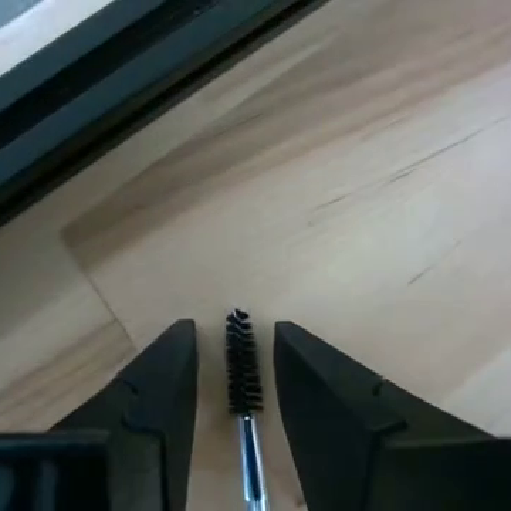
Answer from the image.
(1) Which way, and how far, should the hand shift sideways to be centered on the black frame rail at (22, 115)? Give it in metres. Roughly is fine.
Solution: left by 0.04 m
